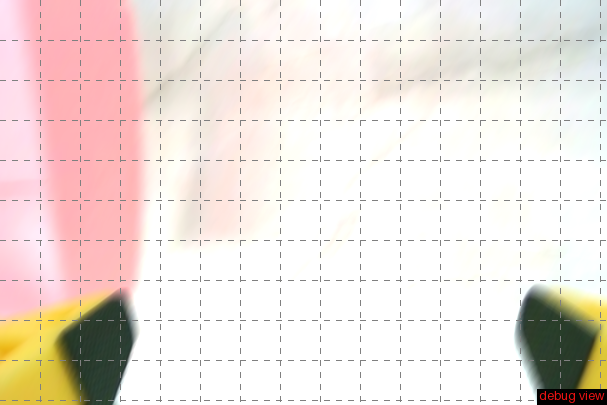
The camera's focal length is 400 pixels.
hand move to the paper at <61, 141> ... left 12.2 cm; up 0.0 cm; forward 10.1 cm
